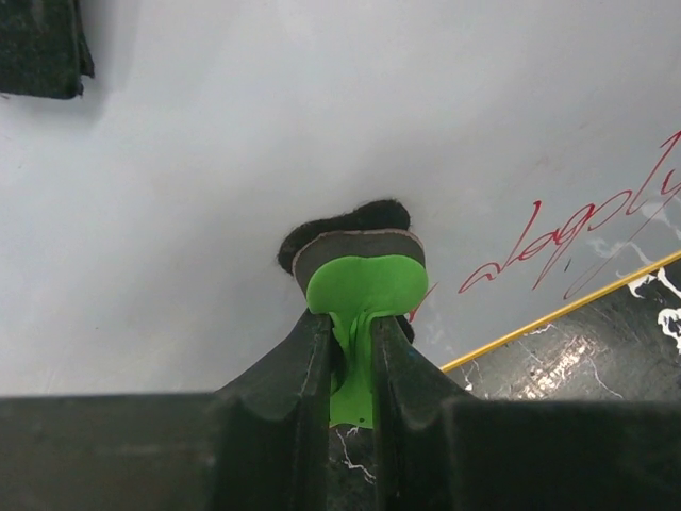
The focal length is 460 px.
Q1. What's the depth to point (507,127) (centimetres)? A rough figure will do.
A1. 12

Q2. What's the depth of point (355,85) in this frame (centimetres)? A rough figure will do.
A2. 10

Q3. How far back from point (542,108) is point (644,344) along the optical axis (centimetres)? A rough figure will do.
A3. 12

Q4. Find the depth of point (514,200). (Unit: centimetres) A rough figure will do.
A4. 15

